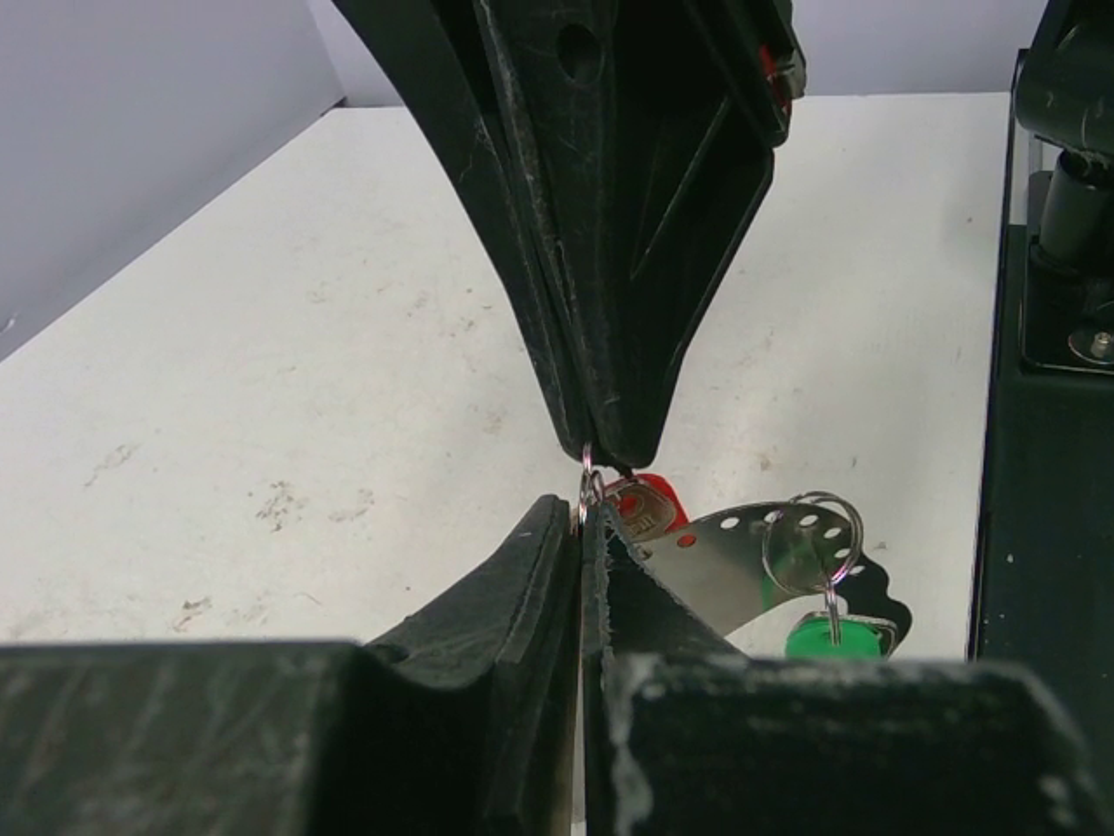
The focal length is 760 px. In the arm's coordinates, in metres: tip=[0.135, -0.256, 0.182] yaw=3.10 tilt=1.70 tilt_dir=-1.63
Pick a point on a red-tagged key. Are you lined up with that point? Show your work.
Red-tagged key: at (643, 495)
Where the gripper would land if lowered straight down: (671, 827)
Offset right in the image: about 0.013 m (as if seen from straight overhead; perspective puts the point's pixel left of the landing spot)
Offset up in the image: about 0.010 m
Image right, in the arm's axes = (cos(yaw), sin(yaw)) = (cos(3.10), sin(3.10)) = (-0.999, 0.042)
Image up, in the arm's axes = (-sin(yaw), cos(yaw)) = (-0.042, -0.999)
Move = offset right * image right + offset up * image up = 0.013 * (-0.999, 0.042) + 0.010 * (-0.042, -0.999) = (-0.013, -0.009) m
Goal = tip + move = (0.135, -0.256) + (-0.013, -0.009) = (0.122, -0.265) m
Distance to move = sqrt((-0.013)^2 + (-0.009)^2) = 0.016 m
Lined up (within 0.02 m)? 0.016 < 0.02, so yes
